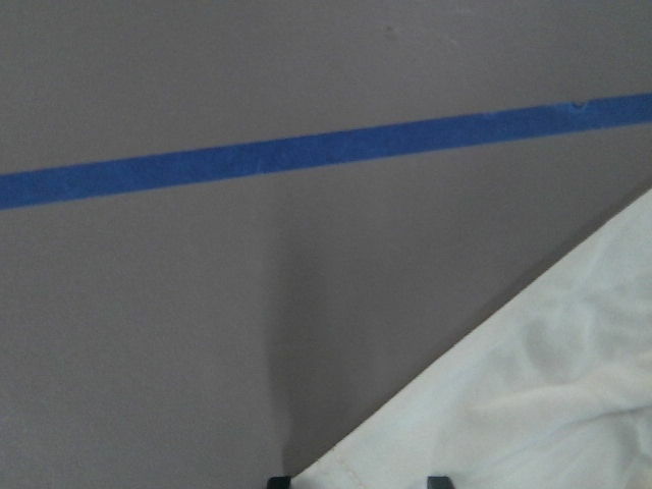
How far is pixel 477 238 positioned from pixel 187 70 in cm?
10.5

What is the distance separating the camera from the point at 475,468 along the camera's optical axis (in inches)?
6.25

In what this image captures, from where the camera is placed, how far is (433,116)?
0.151 meters

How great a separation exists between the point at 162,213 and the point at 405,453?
0.109 meters

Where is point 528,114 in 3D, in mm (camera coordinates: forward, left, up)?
(156, -66, 44)

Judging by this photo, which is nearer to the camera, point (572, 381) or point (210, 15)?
point (210, 15)

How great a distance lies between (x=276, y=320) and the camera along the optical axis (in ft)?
0.494

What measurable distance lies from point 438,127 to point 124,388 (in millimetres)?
128

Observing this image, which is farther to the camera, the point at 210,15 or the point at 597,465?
the point at 597,465

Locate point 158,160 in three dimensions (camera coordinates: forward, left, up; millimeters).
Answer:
(141, 50, 26)

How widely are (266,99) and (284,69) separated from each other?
1.1 cm

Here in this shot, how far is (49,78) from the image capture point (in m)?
0.135

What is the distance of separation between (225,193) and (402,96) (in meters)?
0.063

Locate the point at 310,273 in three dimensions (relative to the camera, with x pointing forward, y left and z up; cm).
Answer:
(15.1, 0.5, -0.8)

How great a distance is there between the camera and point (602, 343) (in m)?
0.161

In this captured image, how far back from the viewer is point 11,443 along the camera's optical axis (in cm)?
14.3

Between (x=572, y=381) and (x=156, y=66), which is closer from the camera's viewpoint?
(x=156, y=66)

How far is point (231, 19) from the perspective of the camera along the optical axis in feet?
0.460

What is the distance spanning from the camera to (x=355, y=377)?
156 millimetres

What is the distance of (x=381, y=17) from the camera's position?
146 mm

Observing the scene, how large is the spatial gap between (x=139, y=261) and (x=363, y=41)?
0.096 meters
